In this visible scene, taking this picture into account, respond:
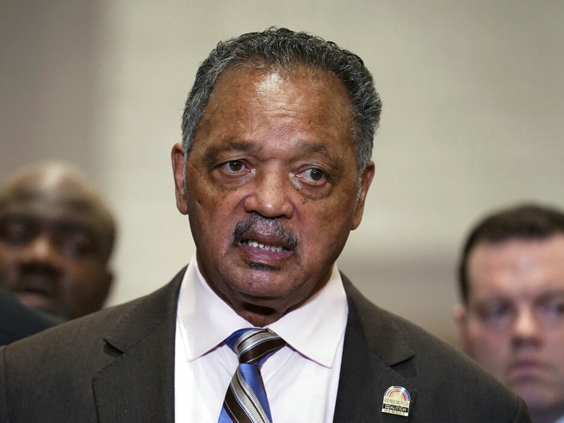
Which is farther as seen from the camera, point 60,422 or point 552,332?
point 552,332

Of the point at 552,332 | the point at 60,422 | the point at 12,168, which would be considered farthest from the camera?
the point at 12,168

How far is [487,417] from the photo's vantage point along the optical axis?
16.9 feet

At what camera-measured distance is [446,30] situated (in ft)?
46.1

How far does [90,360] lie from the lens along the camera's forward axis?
5054 millimetres

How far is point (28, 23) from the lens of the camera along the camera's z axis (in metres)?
13.4

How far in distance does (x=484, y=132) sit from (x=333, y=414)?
364 inches

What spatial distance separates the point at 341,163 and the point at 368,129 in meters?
0.31

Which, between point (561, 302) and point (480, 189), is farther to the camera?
point (480, 189)

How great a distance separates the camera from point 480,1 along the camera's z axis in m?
14.2

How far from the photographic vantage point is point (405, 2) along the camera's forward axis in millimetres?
14173

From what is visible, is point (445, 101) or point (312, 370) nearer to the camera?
point (312, 370)

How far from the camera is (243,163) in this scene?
4.89 metres

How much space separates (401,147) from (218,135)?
29.6 ft

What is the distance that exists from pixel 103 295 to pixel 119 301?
4589 mm

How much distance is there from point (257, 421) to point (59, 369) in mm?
612

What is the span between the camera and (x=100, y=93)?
13576 millimetres

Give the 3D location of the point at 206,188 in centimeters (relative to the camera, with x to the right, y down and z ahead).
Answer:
(-21, -7, 498)

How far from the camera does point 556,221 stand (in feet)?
28.0

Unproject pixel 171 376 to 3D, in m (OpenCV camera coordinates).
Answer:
(-0.31, 0.46, 5.00)

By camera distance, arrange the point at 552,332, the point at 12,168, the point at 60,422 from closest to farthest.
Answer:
1. the point at 60,422
2. the point at 552,332
3. the point at 12,168

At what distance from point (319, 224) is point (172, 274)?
27.1ft

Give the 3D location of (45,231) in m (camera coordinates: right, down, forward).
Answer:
(-1.11, 0.09, 8.44)
